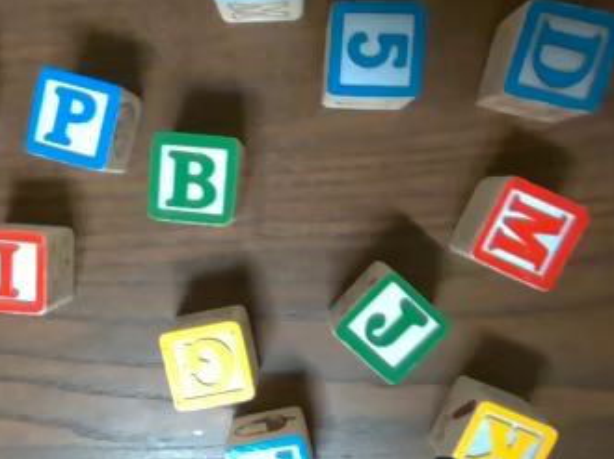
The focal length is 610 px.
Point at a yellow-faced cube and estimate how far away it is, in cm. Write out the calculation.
Position in the image: (209, 352)
Opposite edges: (200, 315), (220, 406)
Span in the image = √((220 - 200)² + (406 - 315)²) = 93 px
Real span ≈ 3.4 cm
Depth = focal length · real span / span in the image = 610 · 3.4 / 93 = 22.3 cm
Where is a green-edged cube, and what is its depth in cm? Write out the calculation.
Position in the image: (192, 160)
Opposite edges: (190, 223), (198, 135)
Span in the image = √((198 - 190)² + (223 - 135)²) = 88 px
Real span ≈ 3.0 cm
Depth = focal length · real span / span in the image = 610 · 3.0 / 88 = 20.8 cm
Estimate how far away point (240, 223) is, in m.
0.240
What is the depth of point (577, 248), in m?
0.228
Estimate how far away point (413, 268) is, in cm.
23.6
